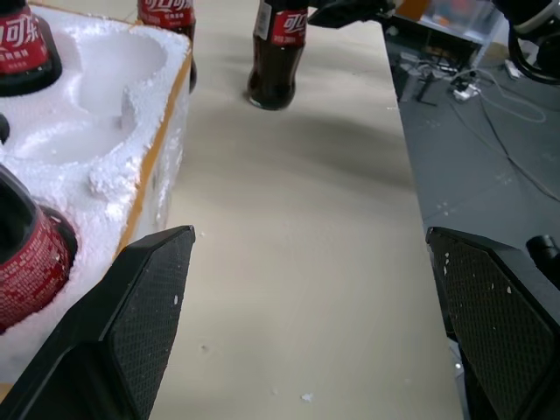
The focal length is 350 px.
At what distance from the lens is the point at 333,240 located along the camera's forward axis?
0.283 meters

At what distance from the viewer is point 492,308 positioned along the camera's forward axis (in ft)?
0.238

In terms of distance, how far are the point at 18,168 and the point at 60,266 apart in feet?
0.195

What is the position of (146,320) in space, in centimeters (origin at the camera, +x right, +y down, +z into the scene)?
(-2.6, 2.2, 6.8)

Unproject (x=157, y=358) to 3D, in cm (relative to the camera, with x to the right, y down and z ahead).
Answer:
(-2.6, 3.1, 7.3)

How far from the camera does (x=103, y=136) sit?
21.8 cm

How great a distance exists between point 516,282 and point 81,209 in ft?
0.516

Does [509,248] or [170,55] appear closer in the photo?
[509,248]

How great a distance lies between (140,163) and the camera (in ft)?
0.562

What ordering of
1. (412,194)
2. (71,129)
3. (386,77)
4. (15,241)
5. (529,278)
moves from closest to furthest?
(529,278), (15,241), (71,129), (412,194), (386,77)

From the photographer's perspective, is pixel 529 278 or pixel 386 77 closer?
pixel 529 278

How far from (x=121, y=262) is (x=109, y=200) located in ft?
0.308

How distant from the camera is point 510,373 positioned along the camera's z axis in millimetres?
67

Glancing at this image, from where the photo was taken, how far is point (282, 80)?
36.7cm

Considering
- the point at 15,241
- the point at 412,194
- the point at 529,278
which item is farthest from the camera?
the point at 412,194

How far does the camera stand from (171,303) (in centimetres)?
8.2

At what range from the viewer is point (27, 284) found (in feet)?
0.394

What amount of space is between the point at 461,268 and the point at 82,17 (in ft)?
0.962

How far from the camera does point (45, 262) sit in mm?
126

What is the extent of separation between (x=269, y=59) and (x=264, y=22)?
0.114ft

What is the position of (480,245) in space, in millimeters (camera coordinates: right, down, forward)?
(46, 8, 79)

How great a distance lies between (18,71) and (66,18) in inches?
2.17

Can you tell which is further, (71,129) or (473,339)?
(71,129)
